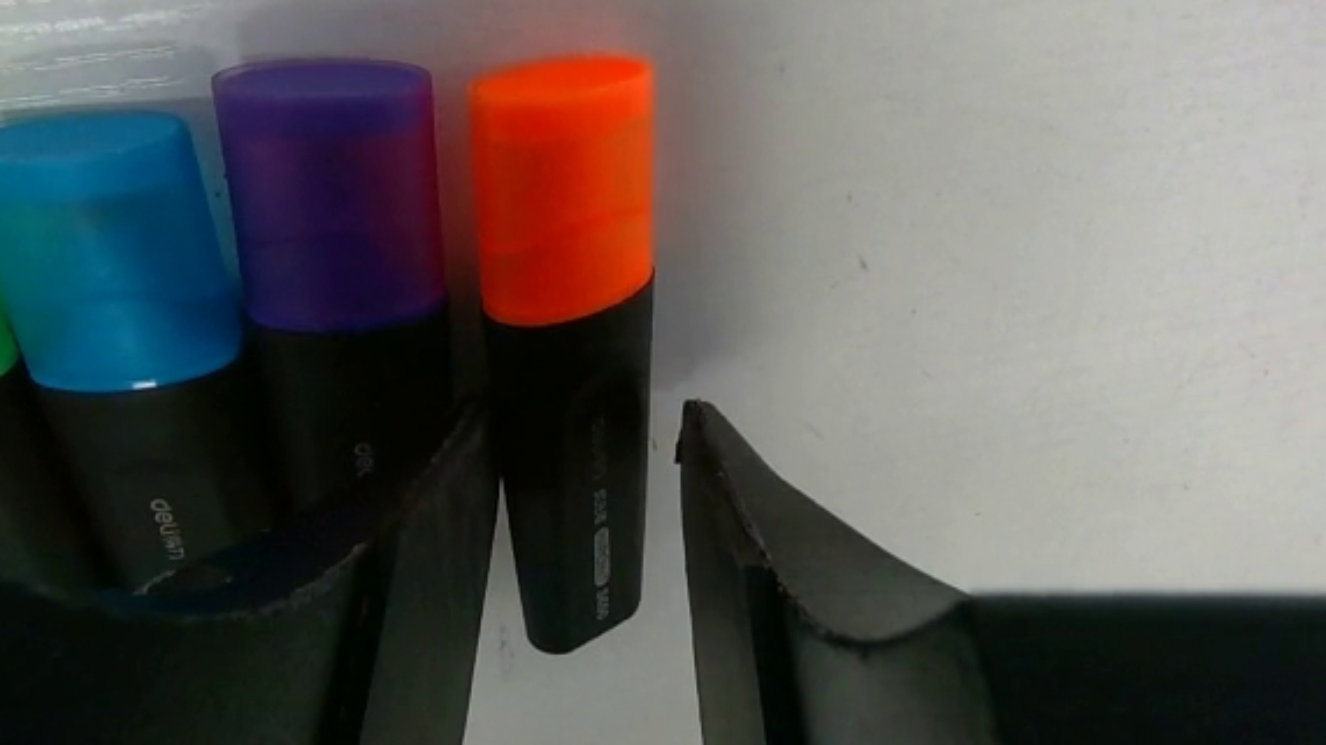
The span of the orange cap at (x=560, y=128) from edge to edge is 24 mm.
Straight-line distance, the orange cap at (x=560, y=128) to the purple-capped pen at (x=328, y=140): 28 mm.
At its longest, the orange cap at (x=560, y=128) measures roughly 35 mm.
